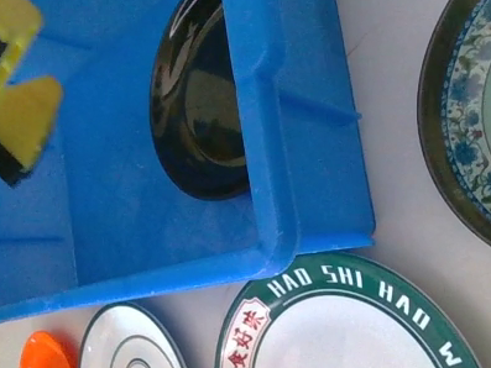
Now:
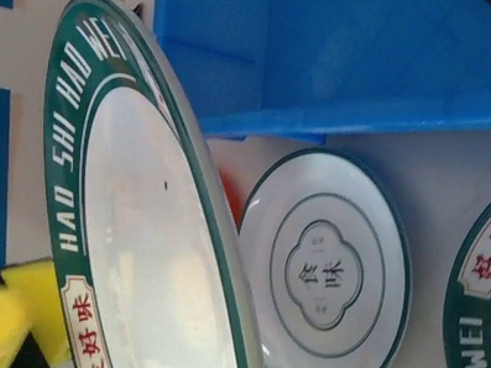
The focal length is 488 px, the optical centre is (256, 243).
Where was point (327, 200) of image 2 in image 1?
[135, 341]
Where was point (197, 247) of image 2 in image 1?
out of view
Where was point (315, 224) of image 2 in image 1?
[132, 363]
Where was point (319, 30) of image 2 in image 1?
[104, 209]
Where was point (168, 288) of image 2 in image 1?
out of view
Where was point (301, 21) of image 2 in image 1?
[91, 203]
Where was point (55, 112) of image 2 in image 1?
out of view
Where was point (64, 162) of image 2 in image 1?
out of view
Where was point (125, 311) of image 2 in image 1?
out of view
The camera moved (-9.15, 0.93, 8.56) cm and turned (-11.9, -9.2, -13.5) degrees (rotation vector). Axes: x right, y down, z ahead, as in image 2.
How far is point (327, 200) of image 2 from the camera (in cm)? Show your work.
Same point in image 1: (135, 341)
Lens distortion: small
With the camera's turn undone = (135, 341) rotated by (11.9, 9.2, 13.5) degrees = (209, 217)
Shift in x = 209 - 327 = -118 px
Pixels from centre = 209 - 256 = -47 px
Depth = (focal length * move right - pixels from centre * move ahead) / shift = (488 * (-9.15) - (-47) * 8.56) / (-118) = (-4465.2 - (-402.32)) / (-118) = -4062.88 / (-118) = 34.4 cm
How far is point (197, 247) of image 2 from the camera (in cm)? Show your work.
Same point in image 1: out of view, so can't triangulate
Estimated depth ~ 13.6 cm
